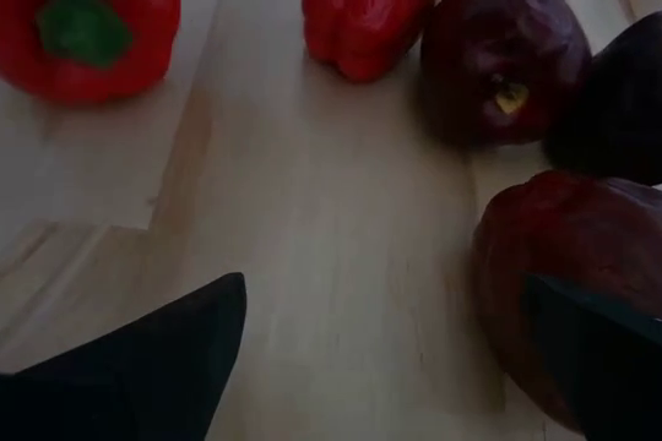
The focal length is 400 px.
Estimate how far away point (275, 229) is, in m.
0.162
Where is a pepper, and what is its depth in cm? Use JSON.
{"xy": [80, 50], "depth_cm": 14.7}
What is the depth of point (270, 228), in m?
0.162
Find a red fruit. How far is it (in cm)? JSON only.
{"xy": [504, 47], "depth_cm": 15.6}
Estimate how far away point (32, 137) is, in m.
0.160
